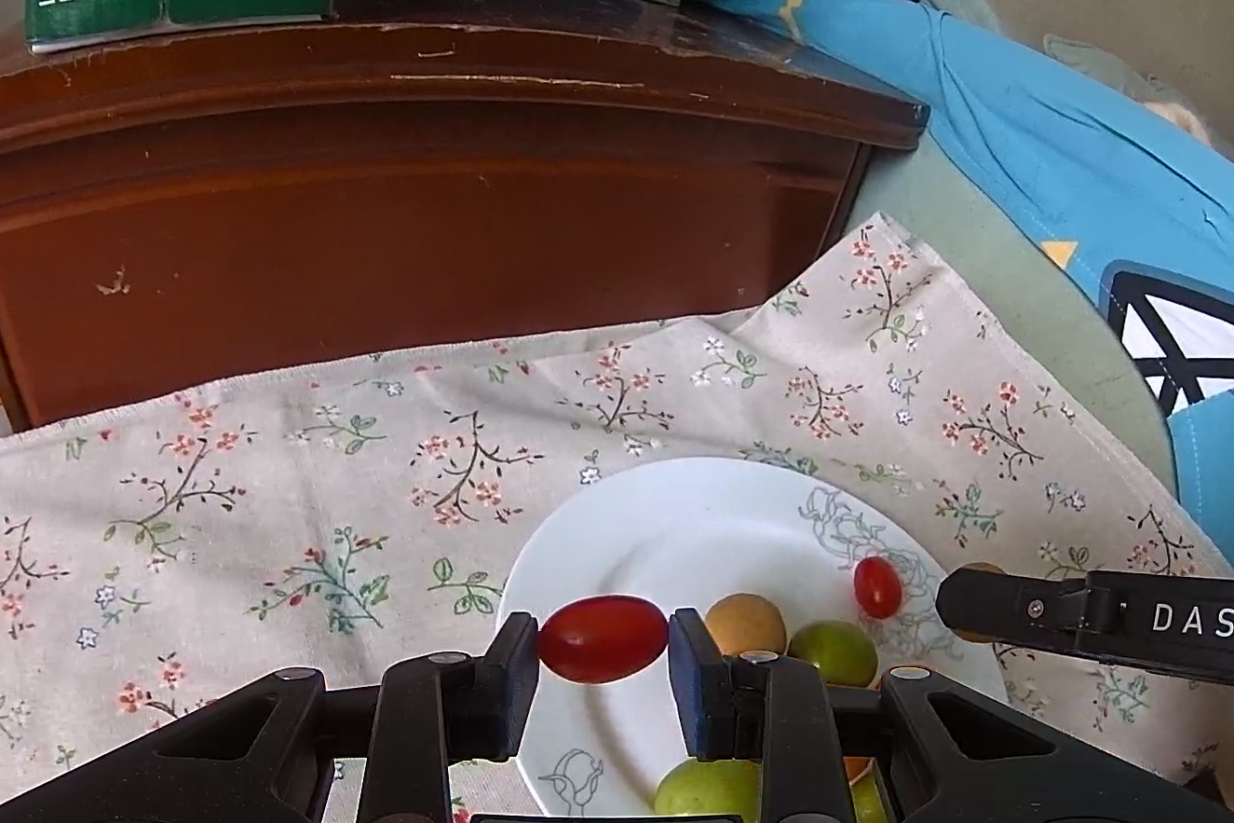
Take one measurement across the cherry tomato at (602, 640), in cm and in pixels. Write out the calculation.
Physical size ≈ 2.0 cm
Opposite edges: (602, 596), (602, 682)
Size in the image = 682 − 596 = 86 px
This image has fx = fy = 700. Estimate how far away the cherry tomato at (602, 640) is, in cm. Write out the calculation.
Distance = focal length × physical size / size in the image = 700 × 2.0 / 86 = 16.3 cm
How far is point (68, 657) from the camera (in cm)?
18.3
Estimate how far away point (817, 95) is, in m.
0.289
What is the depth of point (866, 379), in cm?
38.3
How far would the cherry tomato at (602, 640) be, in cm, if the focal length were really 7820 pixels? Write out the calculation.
Distance = focal length × physical size / size in the image = 7820 × 2.0 / 86 = 181.9 cm
